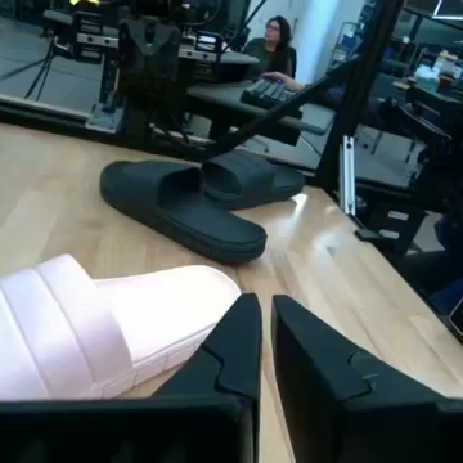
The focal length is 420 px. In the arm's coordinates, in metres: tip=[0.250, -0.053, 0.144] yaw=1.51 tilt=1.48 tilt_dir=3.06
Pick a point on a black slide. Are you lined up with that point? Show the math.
Black slide: pixel (151, 188)
Spot straight below the gripper: below the image
Gap right in the image: about -0.072 m
Gap up in the image: about 0.357 m
Image right, in the arm's axes = (cos(yaw), sin(yaw)) = (cos(1.51), sin(1.51)) = (0.061, 0.998)
Image up, in the arm's axes = (-sin(yaw), cos(yaw)) = (-0.998, 0.061)
Move = gap right * image right + gap up * image up = -0.072 * (0.061, 0.998) + 0.357 * (-0.998, 0.061) = (-0.361, -0.050) m
New position = tip + move = (0.250, -0.053) + (-0.361, -0.050) = (-0.111, -0.103) m
Distance to move = sqrt((-0.361)^2 + (-0.050)^2) = 0.364 m
Lined up (within 0.02 m)? 0.364 >= 0.02, so no
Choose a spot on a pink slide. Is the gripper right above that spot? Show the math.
Pink slide: pixel (53, 333)
Spot straight below the gripper: below the image
Gap right in the image: about -0.079 m
Gap up in the image: about 0.086 m
Image right, in the arm's axes = (cos(yaw), sin(yaw)) = (cos(1.51), sin(1.51)) = (0.061, 0.998)
Image up, in the arm's axes = (-sin(yaw), cos(yaw)) = (-0.998, 0.061)
Move = gap right * image right + gap up * image up = -0.079 * (0.061, 0.998) + 0.086 * (-0.998, 0.061) = (-0.091, -0.074) m
New position = tip + move = (0.250, -0.053) + (-0.091, -0.074) = (0.159, -0.127) m
Distance to move = sqrt((-0.091)^2 + (-0.074)^2) = 0.117 m
Lined up (within 0.02 m)? 0.117 >= 0.02, so no
